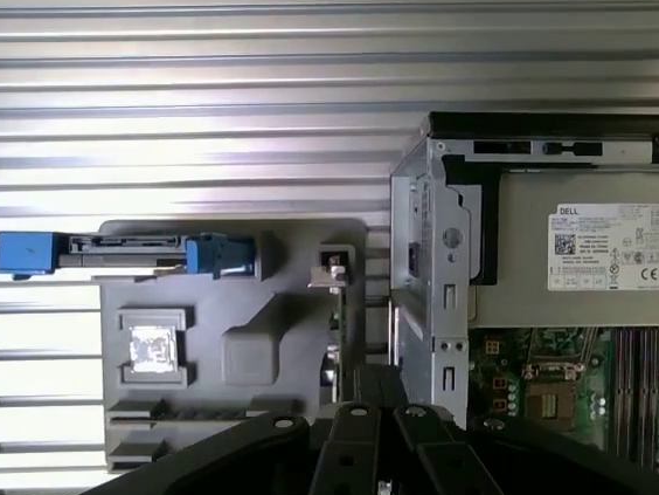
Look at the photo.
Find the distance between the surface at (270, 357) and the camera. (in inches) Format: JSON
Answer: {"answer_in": 9.4}
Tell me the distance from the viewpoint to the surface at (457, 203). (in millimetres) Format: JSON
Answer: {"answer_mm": 207}
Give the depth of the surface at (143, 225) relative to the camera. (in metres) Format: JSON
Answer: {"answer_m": 0.381}
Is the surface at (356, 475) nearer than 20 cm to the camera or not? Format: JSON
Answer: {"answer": true}
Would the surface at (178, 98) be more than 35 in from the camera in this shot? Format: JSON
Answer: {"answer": false}
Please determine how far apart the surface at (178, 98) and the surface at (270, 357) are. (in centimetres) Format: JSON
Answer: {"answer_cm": 24.3}
